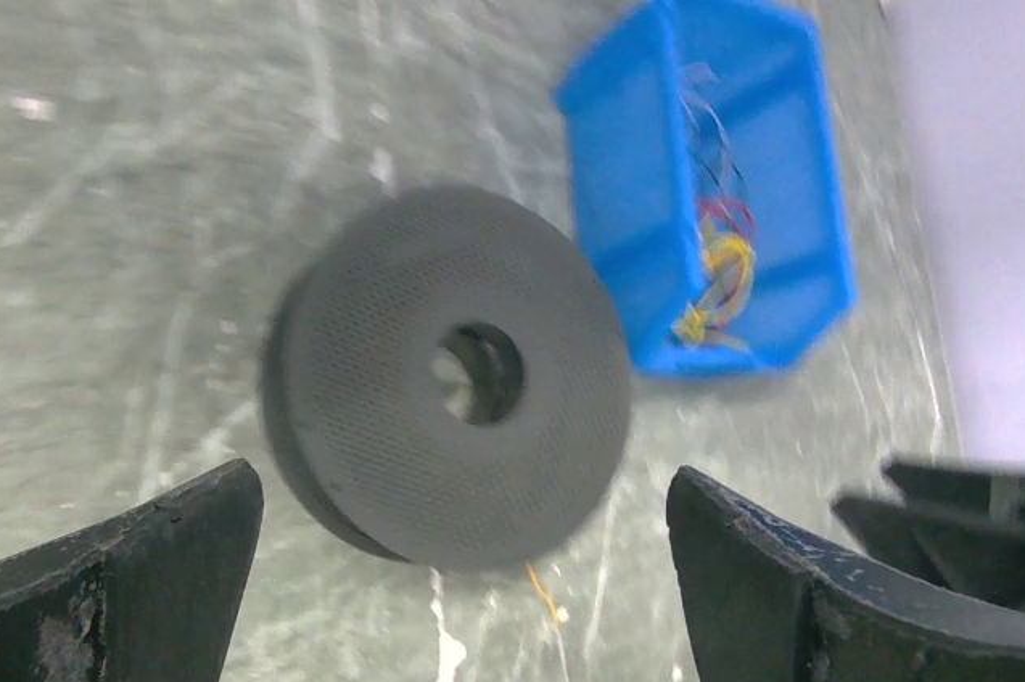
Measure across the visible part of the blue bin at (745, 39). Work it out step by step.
Physical size ≈ 17.4 cm
Opposite edges: (575, 207), (837, 167)
Apparent size = √((837 − 575)² + (207 − 167)²) = 265 px
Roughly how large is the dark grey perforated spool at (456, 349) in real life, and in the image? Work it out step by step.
Physical size ≈ 19.5 cm
Opposite edges: (456, 187), (456, 568)
Apparent size = 568 − 187 = 381 px
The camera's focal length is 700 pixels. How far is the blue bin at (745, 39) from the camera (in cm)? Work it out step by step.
Depth = focal length × physical size / apparent size = 700 × 17.4 / 265 = 46.0 cm
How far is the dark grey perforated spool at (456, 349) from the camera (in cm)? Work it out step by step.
Depth = focal length × physical size / apparent size = 700 × 19.5 / 381 = 35.8 cm
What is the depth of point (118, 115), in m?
0.349
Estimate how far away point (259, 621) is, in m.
0.350
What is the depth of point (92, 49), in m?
0.347
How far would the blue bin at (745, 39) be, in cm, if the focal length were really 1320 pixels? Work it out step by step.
Depth = focal length × physical size / apparent size = 1320 × 17.4 / 265 = 86.7 cm
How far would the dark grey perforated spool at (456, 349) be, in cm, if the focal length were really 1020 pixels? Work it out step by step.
Depth = focal length × physical size / apparent size = 1020 × 19.5 / 381 = 52.2 cm
